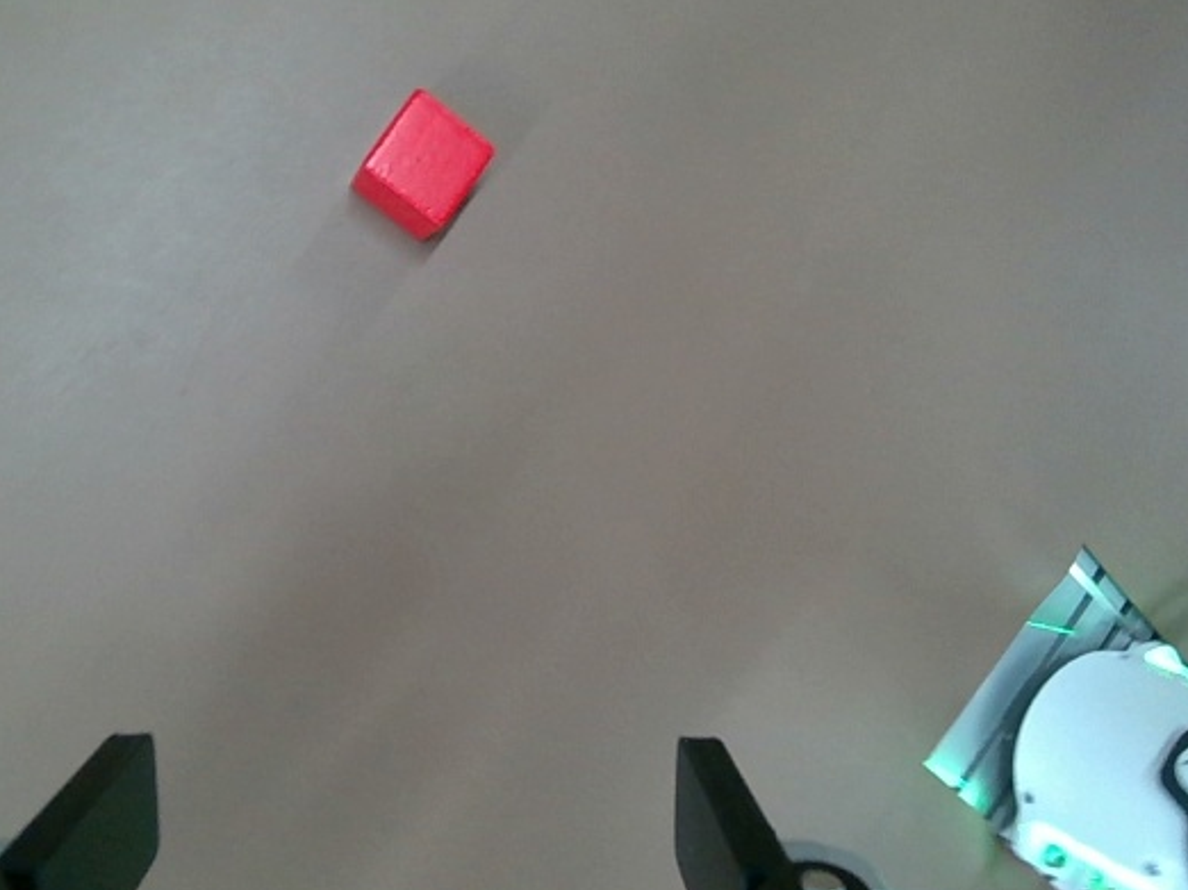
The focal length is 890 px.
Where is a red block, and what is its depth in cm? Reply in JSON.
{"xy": [429, 158], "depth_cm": 42.4}
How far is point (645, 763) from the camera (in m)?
0.53
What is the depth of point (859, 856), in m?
0.57
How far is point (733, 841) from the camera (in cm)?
11.6
